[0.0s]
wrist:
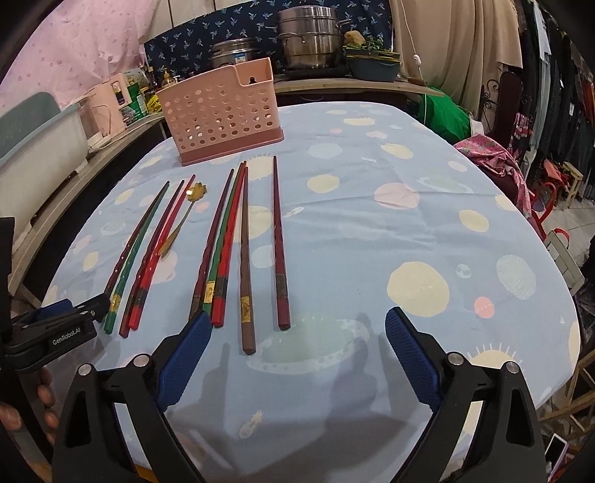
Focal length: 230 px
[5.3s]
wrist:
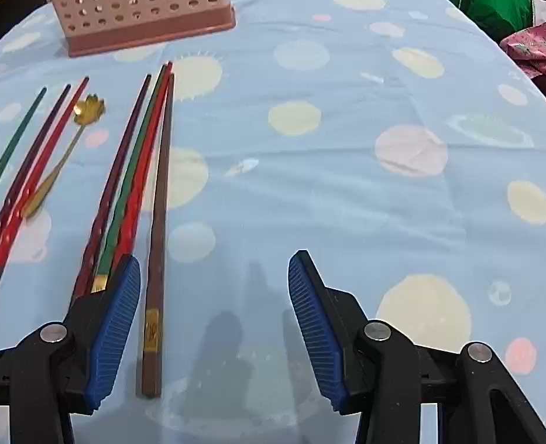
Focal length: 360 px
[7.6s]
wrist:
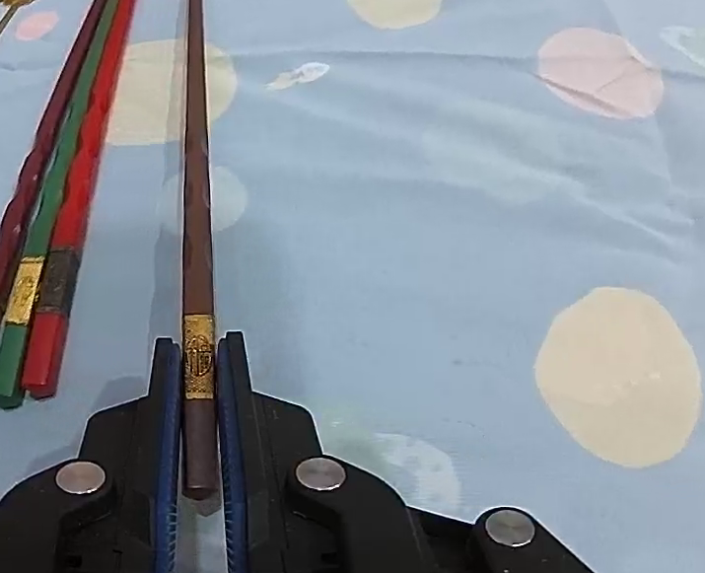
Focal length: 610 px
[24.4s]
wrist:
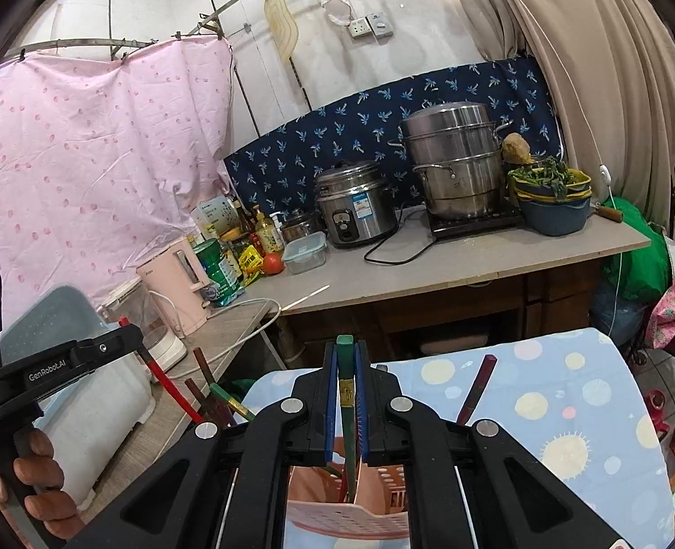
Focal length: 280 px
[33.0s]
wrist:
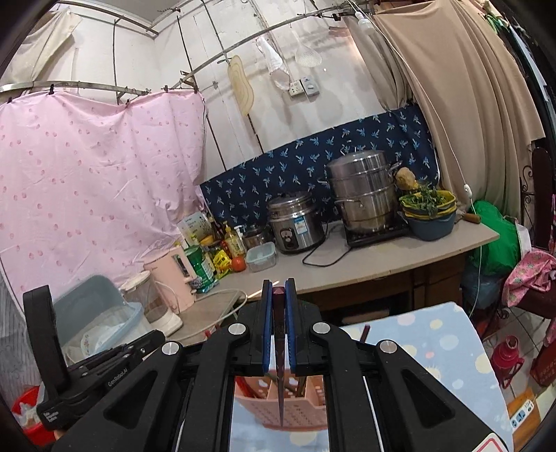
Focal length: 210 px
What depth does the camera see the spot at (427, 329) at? about 383 mm
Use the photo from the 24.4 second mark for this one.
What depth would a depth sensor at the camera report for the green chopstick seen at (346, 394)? about 119 mm
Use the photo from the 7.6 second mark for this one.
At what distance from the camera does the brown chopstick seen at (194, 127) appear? about 167 mm
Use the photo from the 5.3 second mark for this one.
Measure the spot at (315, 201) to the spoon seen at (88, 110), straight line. about 182 mm
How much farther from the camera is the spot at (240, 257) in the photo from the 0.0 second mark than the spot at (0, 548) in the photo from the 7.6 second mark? 128 mm
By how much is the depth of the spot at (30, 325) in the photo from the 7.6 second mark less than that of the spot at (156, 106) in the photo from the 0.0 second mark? 666 mm
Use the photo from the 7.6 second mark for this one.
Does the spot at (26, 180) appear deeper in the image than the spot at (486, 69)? no
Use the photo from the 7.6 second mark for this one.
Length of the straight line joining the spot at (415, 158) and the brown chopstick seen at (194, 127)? about 64 mm
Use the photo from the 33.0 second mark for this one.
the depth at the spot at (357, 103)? about 1055 mm
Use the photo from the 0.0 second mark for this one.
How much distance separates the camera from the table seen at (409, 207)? about 201 mm
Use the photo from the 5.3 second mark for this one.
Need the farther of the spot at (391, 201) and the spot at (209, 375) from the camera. the spot at (391, 201)
